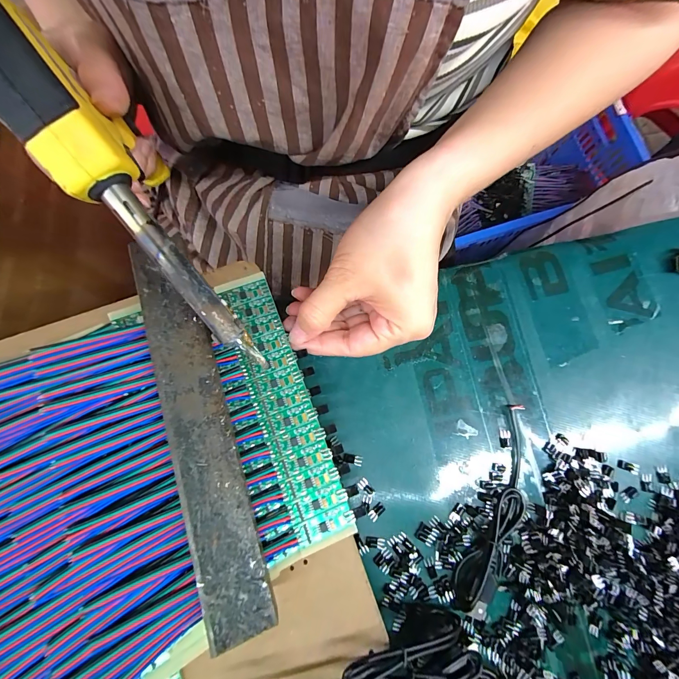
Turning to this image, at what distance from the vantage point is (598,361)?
227mm

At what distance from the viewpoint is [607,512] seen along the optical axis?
20.5 cm

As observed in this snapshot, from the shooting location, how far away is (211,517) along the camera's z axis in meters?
0.15

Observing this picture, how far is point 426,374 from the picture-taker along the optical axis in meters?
0.23

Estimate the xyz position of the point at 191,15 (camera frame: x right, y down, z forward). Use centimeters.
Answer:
(-6.6, -14.4, 13.9)

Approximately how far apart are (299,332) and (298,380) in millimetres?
30

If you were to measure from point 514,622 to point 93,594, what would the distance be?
0.24 metres

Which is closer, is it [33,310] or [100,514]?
[100,514]

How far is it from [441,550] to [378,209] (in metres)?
0.21

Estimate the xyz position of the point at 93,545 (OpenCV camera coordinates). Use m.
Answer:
(-0.118, 0.099, 0.150)

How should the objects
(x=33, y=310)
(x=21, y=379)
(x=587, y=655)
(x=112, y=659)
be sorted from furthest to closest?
(x=33, y=310) → (x=587, y=655) → (x=21, y=379) → (x=112, y=659)

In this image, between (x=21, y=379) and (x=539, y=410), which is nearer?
(x=21, y=379)

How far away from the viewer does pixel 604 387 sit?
0.732ft

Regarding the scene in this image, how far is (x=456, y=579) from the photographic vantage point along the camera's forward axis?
201mm

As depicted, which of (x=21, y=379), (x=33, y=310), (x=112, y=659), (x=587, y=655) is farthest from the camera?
(x=33, y=310)

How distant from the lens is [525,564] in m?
0.20

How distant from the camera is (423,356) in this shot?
230mm

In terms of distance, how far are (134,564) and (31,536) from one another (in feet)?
0.16

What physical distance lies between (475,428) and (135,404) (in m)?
0.21

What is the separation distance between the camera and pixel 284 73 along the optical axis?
0.559 feet

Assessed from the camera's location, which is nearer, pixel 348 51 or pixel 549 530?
pixel 348 51

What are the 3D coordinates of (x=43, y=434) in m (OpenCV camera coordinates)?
(-0.148, 0.048, 0.157)

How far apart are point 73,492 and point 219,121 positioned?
21.3cm
